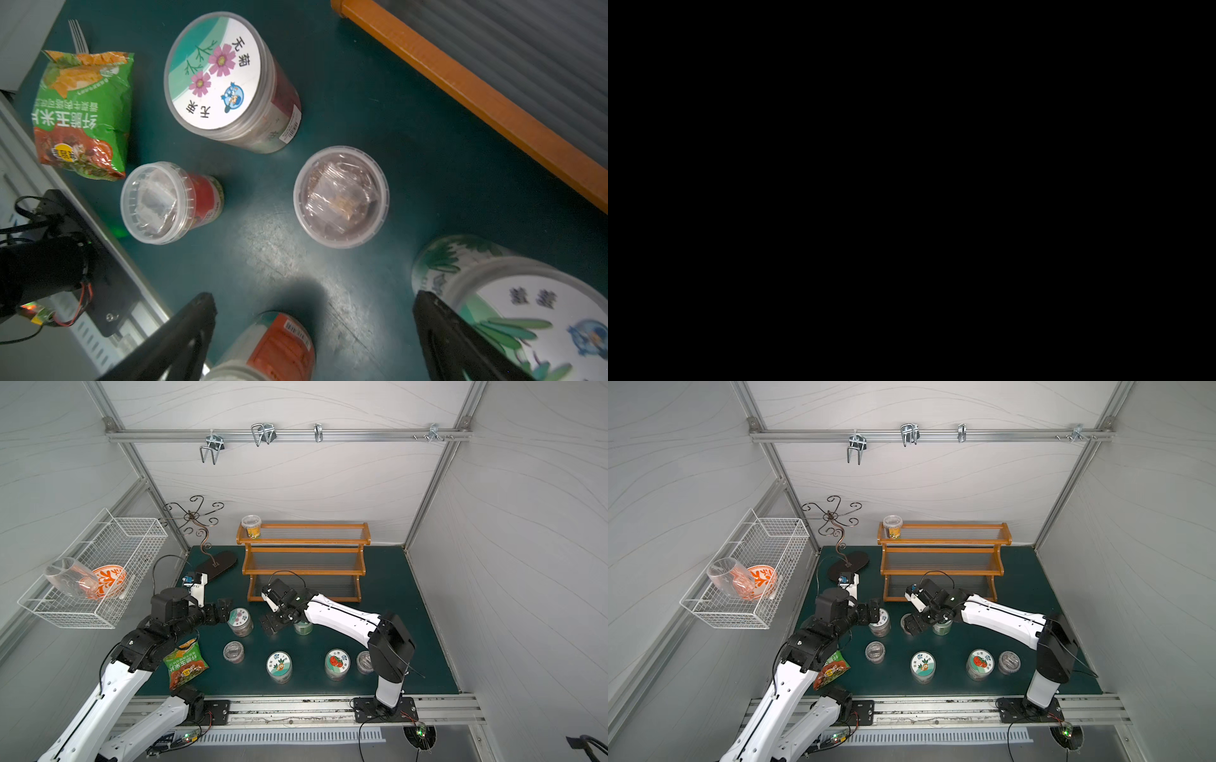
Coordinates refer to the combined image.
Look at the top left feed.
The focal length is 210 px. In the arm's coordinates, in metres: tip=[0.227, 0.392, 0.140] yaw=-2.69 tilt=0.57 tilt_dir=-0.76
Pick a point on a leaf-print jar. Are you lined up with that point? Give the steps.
Leaf-print jar: at (493, 297)
Where the gripper would land: (340, 248)
Gap right in the image ≈ 0.089 m
Gap up in the image ≈ -0.003 m
Image right, in the arm's axes = (cos(yaw), sin(yaw)) = (cos(-2.69), sin(-2.69)) = (-0.900, -0.436)
Image up, in the arm's axes = (-sin(yaw), cos(yaw)) = (0.436, -0.900)
Move = gap right * image right + gap up * image up = 0.089 * (-0.900, -0.436) + (-0.003) * (0.436, -0.900) = (-0.081, -0.036) m
New position = tip + move = (0.227, 0.392) + (-0.081, -0.036) = (0.146, 0.356) m
Length of the move = sqrt((-0.081)^2 + (-0.036)^2) = 0.089 m
Lined up (within 0.02 m)? 0.089 >= 0.02, so no
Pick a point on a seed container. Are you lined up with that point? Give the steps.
Seed container: at (340, 196)
Where the gripper would land: (340, 248)
Gap right in the image ≈ 0.007 m
Gap up in the image ≈ 0.048 m
Image right, in the arm's axes = (cos(yaw), sin(yaw)) = (cos(-2.69), sin(-2.69)) = (-0.900, -0.436)
Image up, in the arm's axes = (-sin(yaw), cos(yaw)) = (0.436, -0.900)
Move = gap right * image right + gap up * image up = 0.007 * (-0.900, -0.436) + 0.048 * (0.436, -0.900) = (0.015, -0.046) m
New position = tip + move = (0.227, 0.392) + (0.015, -0.046) = (0.242, 0.346) m
Length of the move = sqrt(0.015^2 + (-0.046)^2) = 0.048 m
Lined up (within 0.02 m)? 0.048 >= 0.02, so no
